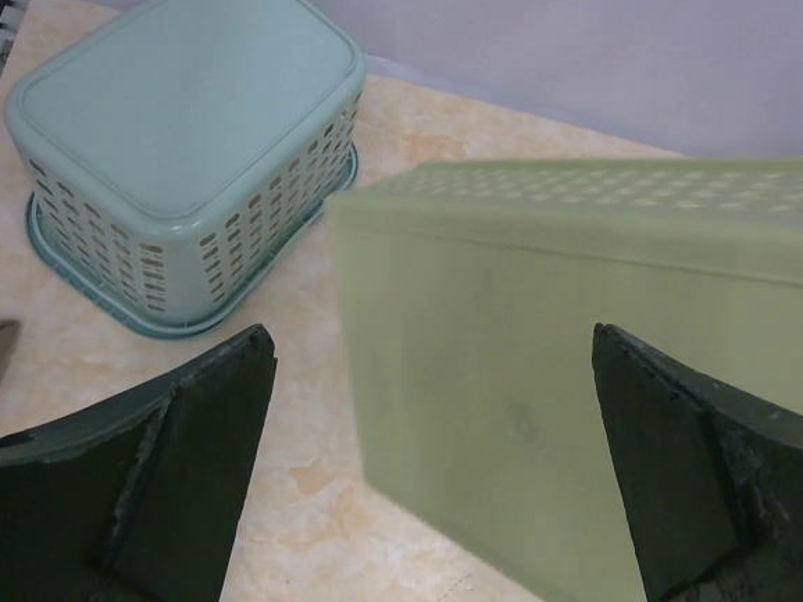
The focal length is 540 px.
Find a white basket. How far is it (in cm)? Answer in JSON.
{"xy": [175, 185], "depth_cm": 35.3}
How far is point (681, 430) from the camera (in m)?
0.09
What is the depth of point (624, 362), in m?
0.12
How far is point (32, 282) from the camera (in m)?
0.46
